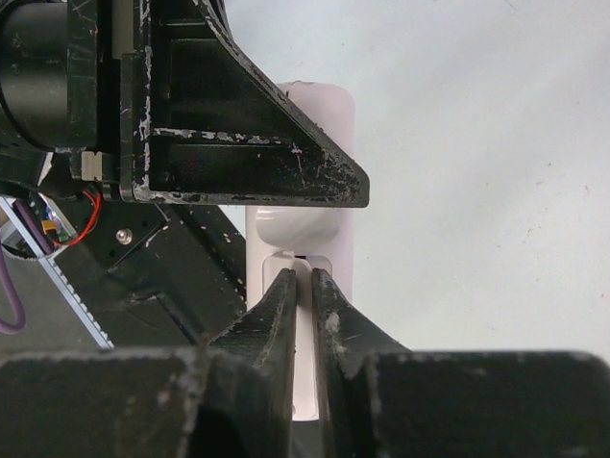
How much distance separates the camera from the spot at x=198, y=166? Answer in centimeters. Approx. 14.7 centimeters.
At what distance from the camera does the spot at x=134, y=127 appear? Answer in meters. Approx. 0.135 meters.
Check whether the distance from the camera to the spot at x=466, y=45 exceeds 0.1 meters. Yes.
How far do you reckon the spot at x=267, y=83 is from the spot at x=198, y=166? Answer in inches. Approx. 1.5 inches.
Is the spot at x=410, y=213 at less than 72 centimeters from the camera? Yes.
